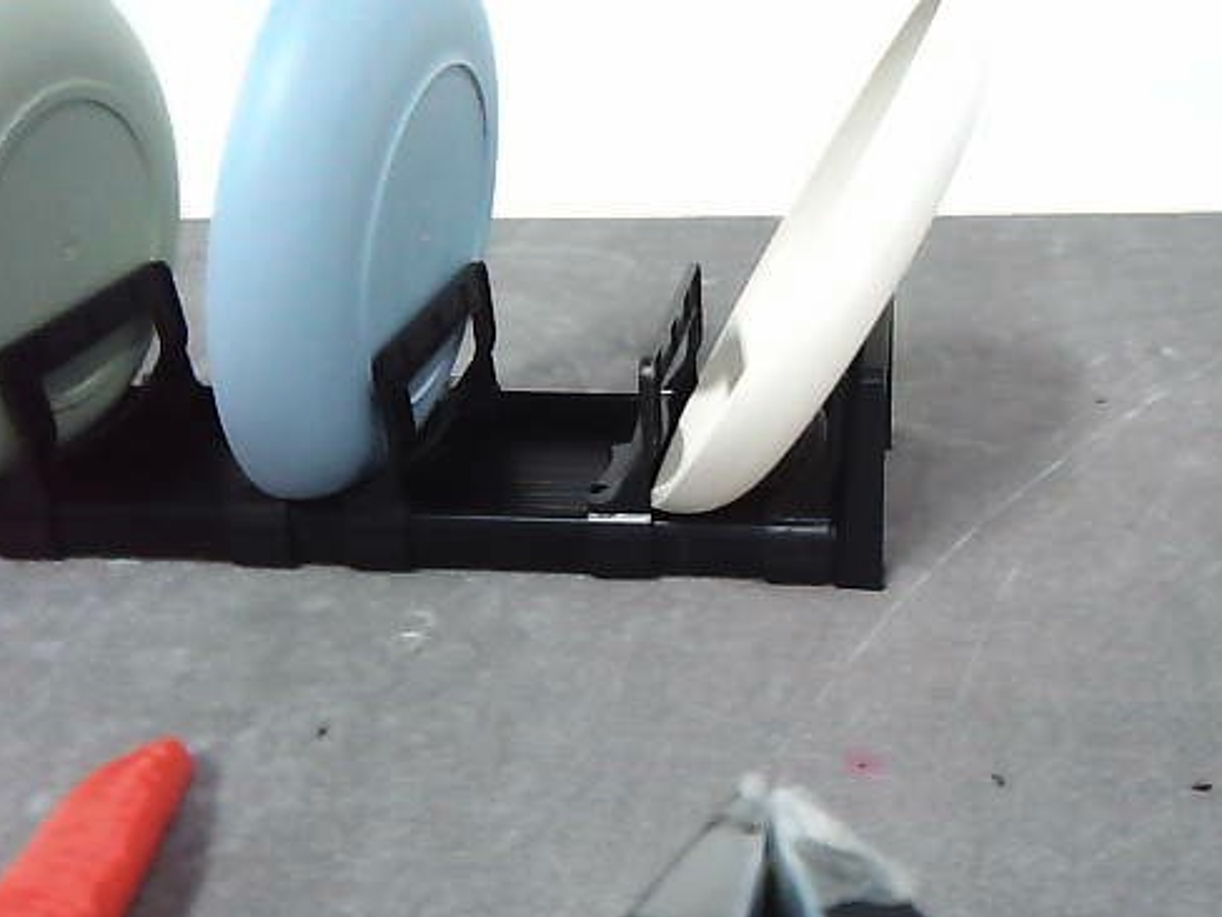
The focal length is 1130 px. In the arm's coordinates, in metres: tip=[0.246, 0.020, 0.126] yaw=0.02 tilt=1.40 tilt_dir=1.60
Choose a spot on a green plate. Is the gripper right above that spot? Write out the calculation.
Green plate: pixel (51, 224)
Where the gripper would land: below the image
Gap right in the image: about -0.248 m
Gap up in the image: about 0.297 m
Image right, in the arm's axes = (cos(yaw), sin(yaw)) = (cos(0.02), sin(0.02)) = (1.000, 0.020)
Image up, in the arm's axes = (-sin(yaw), cos(yaw)) = (-0.020, 1.000)
Move = gap right * image right + gap up * image up = -0.248 * (1.000, 0.020) + 0.297 * (-0.020, 1.000) = (-0.254, 0.292) m
New position = tip + move = (0.246, 0.020) + (-0.254, 0.292) = (-0.008, 0.312) m
Length of the move = sqrt((-0.254)^2 + 0.292^2) = 0.387 m
Lined up (within 0.02 m)? 0.387 >= 0.02, so no
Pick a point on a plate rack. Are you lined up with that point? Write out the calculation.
Plate rack: pixel (451, 517)
Where the gripper would land: below the image
Gap right in the image: about -0.113 m
Gap up in the image: about 0.253 m
Image right, in the arm's axes = (cos(yaw), sin(yaw)) = (cos(0.02), sin(0.02)) = (1.000, 0.020)
Image up, in the arm's axes = (-sin(yaw), cos(yaw)) = (-0.020, 1.000)
Move = gap right * image right + gap up * image up = -0.113 * (1.000, 0.020) + 0.253 * (-0.020, 1.000) = (-0.118, 0.251) m
New position = tip + move = (0.246, 0.020) + (-0.118, 0.251) = (0.128, 0.271) m
Length of the move = sqrt((-0.118)^2 + 0.251^2) = 0.277 m
Lined up (within 0.02 m)? 0.277 >= 0.02, so no
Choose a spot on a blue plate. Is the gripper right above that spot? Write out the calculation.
Blue plate: pixel (351, 239)
Where the gripper would land: below the image
Gap right in the image: about -0.122 m
Gap up in the image: about 0.233 m
Image right, in the arm's axes = (cos(yaw), sin(yaw)) = (cos(0.02), sin(0.02)) = (1.000, 0.020)
Image up, in the arm's axes = (-sin(yaw), cos(yaw)) = (-0.020, 1.000)
Move = gap right * image right + gap up * image up = -0.122 * (1.000, 0.020) + 0.233 * (-0.020, 1.000) = (-0.127, 0.231) m
New position = tip + move = (0.246, 0.020) + (-0.127, 0.231) = (0.119, 0.251) m
Length of the move = sqrt((-0.127)^2 + 0.231^2) = 0.264 m
Lined up (within 0.02 m)? 0.264 >= 0.02, so no
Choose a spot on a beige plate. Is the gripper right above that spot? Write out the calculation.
Beige plate: pixel (827, 249)
Where the gripper would land: below the image
Gap right in the image: about 0.014 m
Gap up in the image: about 0.201 m
Image right, in the arm's axes = (cos(yaw), sin(yaw)) = (cos(0.02), sin(0.02)) = (1.000, 0.020)
Image up, in the arm's axes = (-sin(yaw), cos(yaw)) = (-0.020, 1.000)
Move = gap right * image right + gap up * image up = 0.014 * (1.000, 0.020) + 0.201 * (-0.020, 1.000) = (0.010, 0.201) m
New position = tip + move = (0.246, 0.020) + (0.010, 0.201) = (0.256, 0.221) m
Length of the move = sqrt(0.010^2 + 0.201^2) = 0.201 m
Lined up (within 0.02 m)? 0.201 >= 0.02, so no
